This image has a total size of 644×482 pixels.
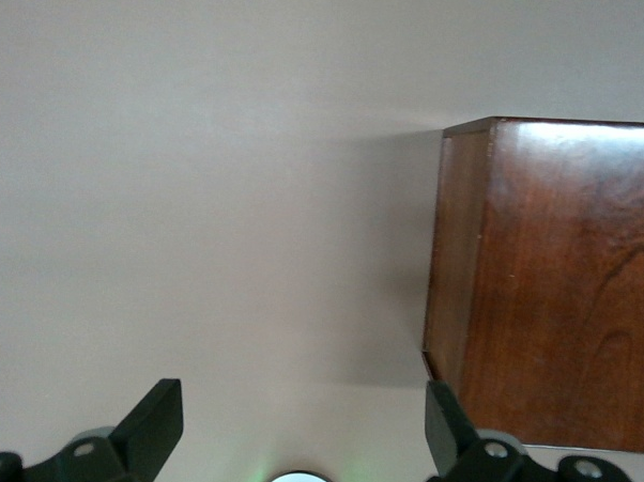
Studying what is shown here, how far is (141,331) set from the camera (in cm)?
68.0

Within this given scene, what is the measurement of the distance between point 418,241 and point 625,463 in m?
0.520

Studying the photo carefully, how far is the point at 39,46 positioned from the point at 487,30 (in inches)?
24.87

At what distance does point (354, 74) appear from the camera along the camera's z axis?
1.906 ft

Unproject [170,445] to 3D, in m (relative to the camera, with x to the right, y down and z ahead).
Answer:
(-0.052, 0.070, 0.140)

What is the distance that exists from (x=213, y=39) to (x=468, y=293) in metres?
0.481

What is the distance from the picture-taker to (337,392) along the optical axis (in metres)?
0.680

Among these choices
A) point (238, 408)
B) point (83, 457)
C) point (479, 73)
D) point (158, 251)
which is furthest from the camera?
point (238, 408)

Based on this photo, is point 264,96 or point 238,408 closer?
point 264,96

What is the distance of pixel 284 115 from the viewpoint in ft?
1.964

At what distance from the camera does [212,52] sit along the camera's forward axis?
0.588 meters

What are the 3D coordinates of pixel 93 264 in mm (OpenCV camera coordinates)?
(-363, 38, 662)

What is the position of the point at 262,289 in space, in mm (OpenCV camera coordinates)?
(-93, 76, 652)

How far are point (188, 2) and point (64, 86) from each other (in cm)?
22.0

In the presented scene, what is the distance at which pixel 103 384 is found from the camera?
0.704 m

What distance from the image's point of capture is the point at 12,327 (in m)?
0.693

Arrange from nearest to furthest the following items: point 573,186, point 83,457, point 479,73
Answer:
point 83,457
point 573,186
point 479,73

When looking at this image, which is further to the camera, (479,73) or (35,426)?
(35,426)

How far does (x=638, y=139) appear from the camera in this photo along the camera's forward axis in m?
0.377

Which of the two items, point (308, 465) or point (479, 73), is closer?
point (479, 73)

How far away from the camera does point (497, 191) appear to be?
15.56 inches

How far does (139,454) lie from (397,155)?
1.771ft

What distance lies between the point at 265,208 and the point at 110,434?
1.715ft
